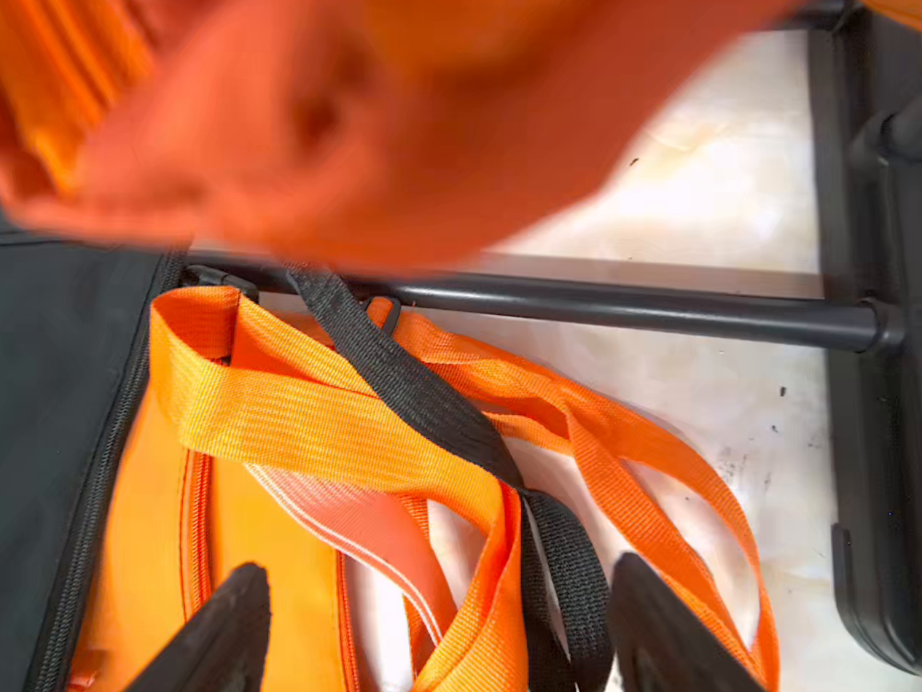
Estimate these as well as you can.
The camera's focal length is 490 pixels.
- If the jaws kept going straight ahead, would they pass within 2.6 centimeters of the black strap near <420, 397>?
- No
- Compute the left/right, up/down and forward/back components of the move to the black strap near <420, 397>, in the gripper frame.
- Left 1.4 centimeters, down 4.2 centimeters, forward 11.7 centimeters
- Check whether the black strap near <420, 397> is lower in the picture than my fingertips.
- No
